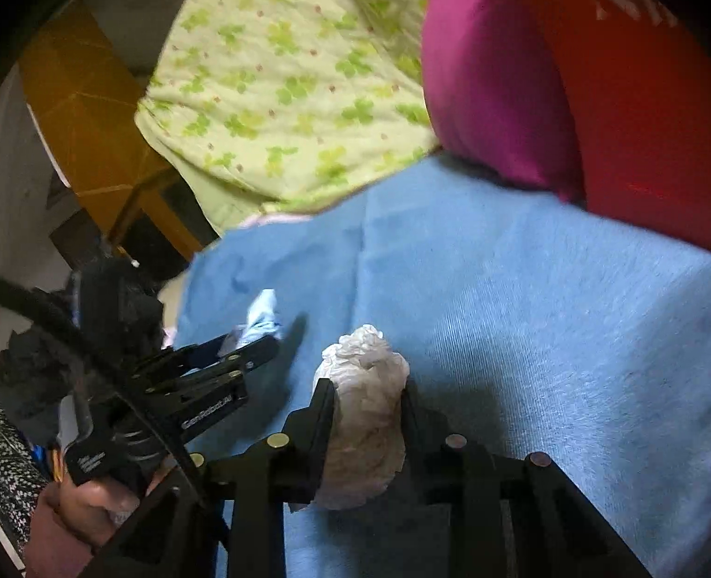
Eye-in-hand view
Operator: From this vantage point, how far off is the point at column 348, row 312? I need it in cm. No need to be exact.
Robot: 25cm.
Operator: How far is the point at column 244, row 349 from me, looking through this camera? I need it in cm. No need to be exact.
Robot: 19cm.
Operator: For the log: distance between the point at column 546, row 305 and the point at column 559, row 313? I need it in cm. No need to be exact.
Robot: 1cm.
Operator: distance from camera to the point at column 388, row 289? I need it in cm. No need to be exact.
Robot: 24cm.
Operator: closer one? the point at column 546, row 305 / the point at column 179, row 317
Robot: The point at column 546, row 305.
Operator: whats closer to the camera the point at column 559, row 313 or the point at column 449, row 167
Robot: The point at column 559, row 313.
